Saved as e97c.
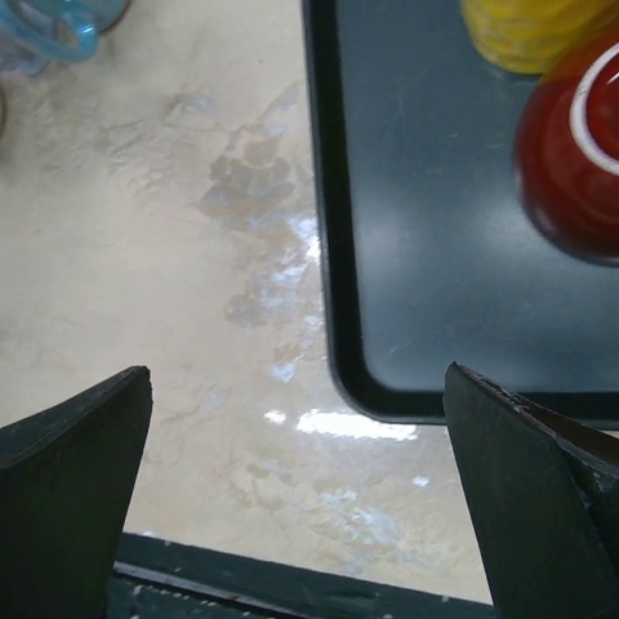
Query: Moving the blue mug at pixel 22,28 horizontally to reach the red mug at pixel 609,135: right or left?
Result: right
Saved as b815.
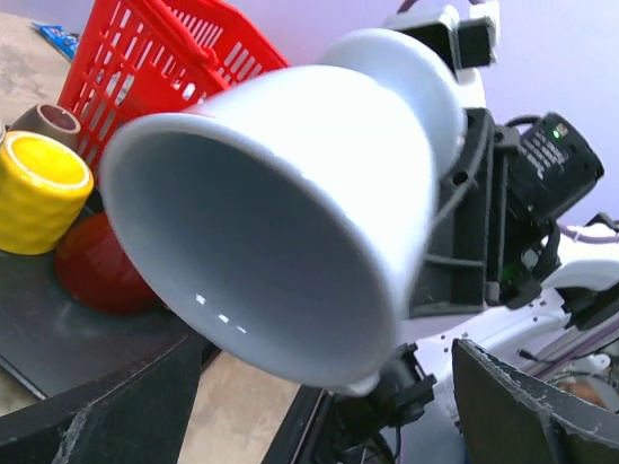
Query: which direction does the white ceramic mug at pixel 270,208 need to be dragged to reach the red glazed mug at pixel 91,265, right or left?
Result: left
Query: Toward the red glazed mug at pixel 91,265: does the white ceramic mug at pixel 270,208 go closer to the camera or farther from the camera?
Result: farther
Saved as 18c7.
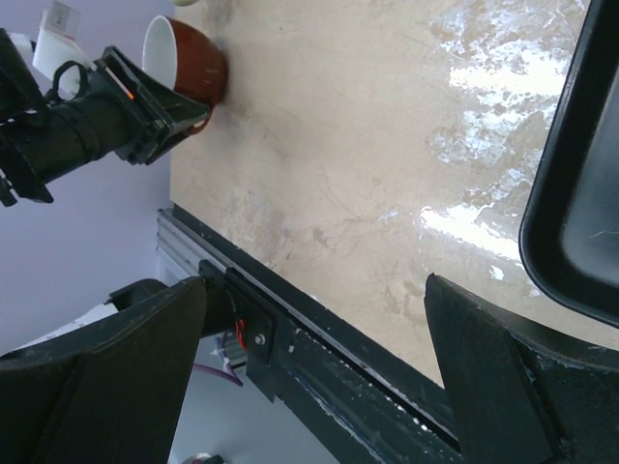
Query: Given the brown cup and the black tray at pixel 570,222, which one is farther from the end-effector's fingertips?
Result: brown cup
